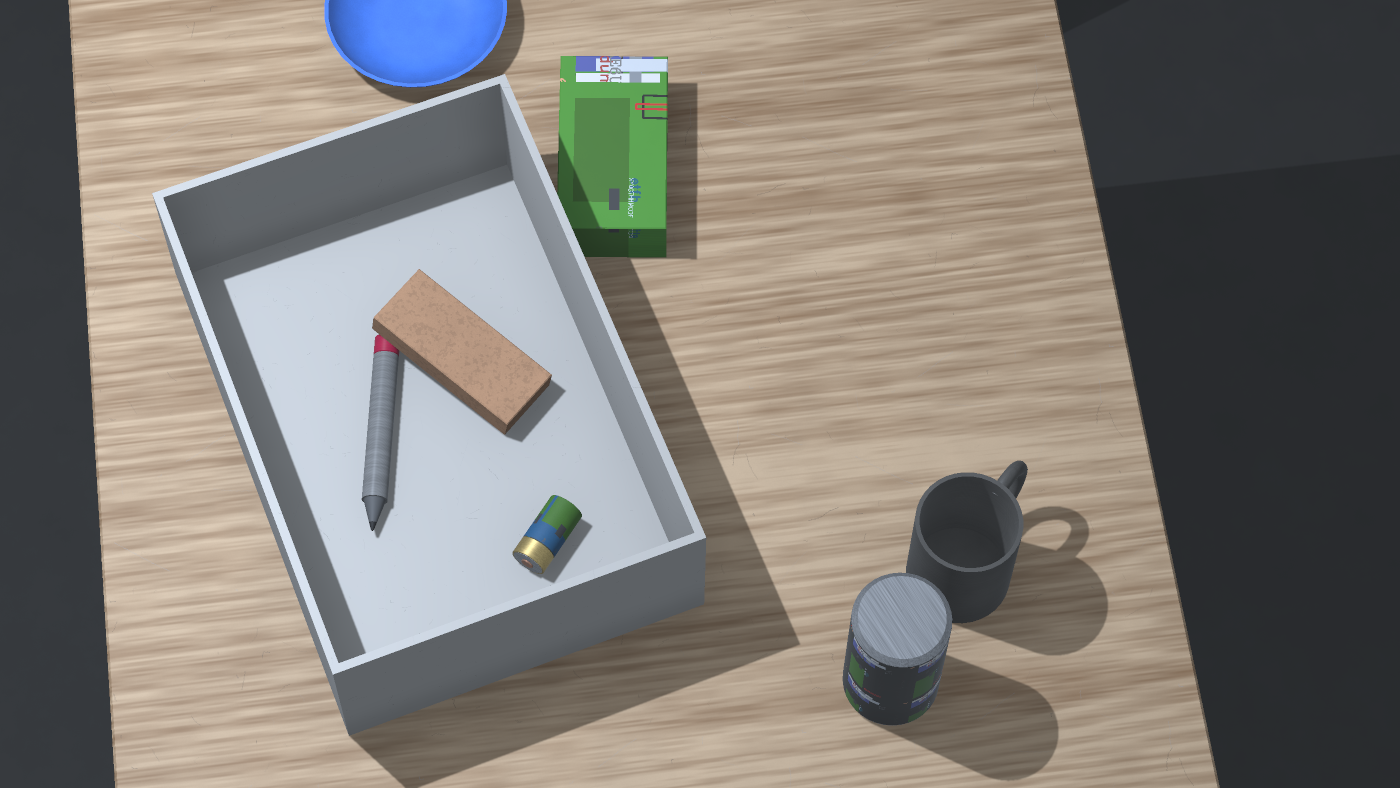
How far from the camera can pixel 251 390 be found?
233.7 centimetres

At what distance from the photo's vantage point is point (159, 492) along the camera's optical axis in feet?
7.567

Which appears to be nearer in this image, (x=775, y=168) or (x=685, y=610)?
(x=685, y=610)

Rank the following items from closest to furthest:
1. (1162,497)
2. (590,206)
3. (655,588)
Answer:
(655,588) → (590,206) → (1162,497)

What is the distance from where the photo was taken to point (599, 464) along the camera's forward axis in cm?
231.6

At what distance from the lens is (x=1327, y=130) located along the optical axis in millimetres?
3237

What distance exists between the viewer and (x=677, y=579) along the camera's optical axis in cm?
221.3

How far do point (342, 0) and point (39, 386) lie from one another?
792 millimetres

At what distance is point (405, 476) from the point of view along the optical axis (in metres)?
2.310

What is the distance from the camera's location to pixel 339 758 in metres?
2.225

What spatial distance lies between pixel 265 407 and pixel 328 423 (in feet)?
0.154

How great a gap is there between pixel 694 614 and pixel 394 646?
24.0 centimetres

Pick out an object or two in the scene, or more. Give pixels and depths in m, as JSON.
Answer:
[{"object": "mug", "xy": [969, 539], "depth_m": 2.293}, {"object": "marker", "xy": [380, 428], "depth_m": 2.306}]

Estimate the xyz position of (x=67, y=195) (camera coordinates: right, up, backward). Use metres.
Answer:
(-0.614, 0.193, -3.191)

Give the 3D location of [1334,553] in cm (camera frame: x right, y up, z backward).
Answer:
(58.8, -14.8, -304.6)

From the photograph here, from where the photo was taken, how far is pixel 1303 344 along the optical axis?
313.7 cm

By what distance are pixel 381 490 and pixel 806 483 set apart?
0.298 meters

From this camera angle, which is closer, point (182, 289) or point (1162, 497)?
point (182, 289)
